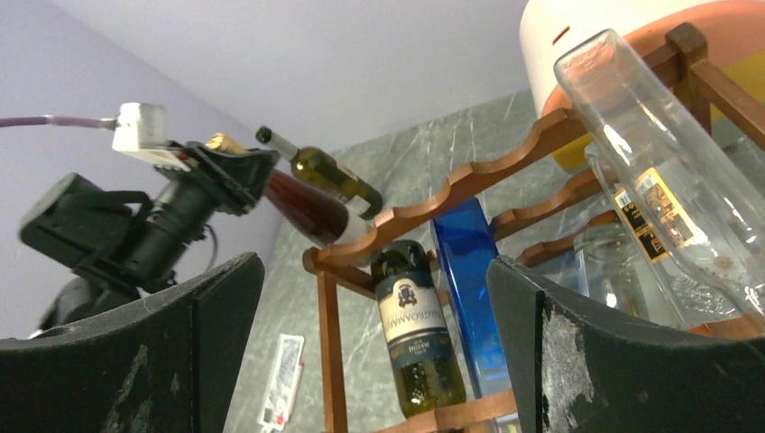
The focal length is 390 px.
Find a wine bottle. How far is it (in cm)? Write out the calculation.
Pixel: (314, 212)
Edge pixels: (298, 230), (325, 193)
Size in the image = √((325 - 298)² + (230 - 193)²) = 46 px
Real size ≈ 6.5 cm
Depth = focal length × real size / size in the image = 390 × 6.5 / 46 = 55.1 cm
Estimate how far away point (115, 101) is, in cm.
79.5
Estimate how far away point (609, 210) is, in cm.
50.2
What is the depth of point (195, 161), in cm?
39.7
